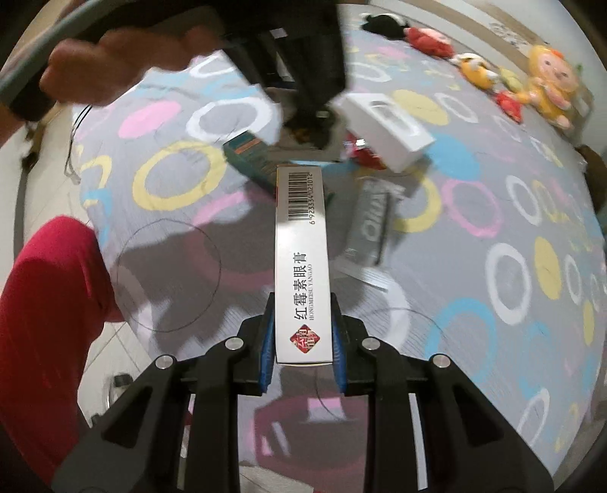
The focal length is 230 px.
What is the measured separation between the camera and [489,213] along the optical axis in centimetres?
23.7

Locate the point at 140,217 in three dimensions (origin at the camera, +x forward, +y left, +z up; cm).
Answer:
(19.2, 16.5, 2.7)

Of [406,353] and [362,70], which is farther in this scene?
[362,70]

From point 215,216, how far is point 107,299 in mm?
322

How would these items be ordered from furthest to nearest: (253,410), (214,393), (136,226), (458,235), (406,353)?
(458,235) > (136,226) > (406,353) > (253,410) > (214,393)

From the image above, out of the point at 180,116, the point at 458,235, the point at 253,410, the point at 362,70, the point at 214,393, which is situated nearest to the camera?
the point at 214,393

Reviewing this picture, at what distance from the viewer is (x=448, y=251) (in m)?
0.208

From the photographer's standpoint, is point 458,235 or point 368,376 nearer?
point 368,376

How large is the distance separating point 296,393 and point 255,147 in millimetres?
219

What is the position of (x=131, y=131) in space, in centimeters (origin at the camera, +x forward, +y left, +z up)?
(24.6, 25.6, 16.8)

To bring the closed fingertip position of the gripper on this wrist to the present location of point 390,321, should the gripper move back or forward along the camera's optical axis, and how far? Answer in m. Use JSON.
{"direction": "forward", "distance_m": 0.044}

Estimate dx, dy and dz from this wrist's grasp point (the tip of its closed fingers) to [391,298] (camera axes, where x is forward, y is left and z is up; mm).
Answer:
(53, -72, -9)

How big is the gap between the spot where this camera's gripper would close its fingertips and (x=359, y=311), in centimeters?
6.4

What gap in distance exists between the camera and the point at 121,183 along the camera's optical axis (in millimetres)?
207

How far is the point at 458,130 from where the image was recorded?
309mm

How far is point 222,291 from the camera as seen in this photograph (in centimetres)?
17.2

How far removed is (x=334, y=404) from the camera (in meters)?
0.144

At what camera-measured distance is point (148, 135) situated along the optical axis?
240 millimetres

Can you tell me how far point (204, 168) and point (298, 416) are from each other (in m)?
0.243

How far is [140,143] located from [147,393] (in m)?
0.311

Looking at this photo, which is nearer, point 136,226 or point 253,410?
point 253,410

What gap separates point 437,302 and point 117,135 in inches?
18.29

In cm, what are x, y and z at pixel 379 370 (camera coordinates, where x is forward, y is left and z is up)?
(6.3, -2.4, -4.0)

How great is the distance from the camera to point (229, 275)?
7.01 inches

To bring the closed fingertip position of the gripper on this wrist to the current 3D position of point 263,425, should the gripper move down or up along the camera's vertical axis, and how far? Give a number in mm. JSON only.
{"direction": "down", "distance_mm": 103}

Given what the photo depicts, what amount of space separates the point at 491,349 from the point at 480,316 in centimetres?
4.1

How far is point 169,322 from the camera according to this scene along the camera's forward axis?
0.163m
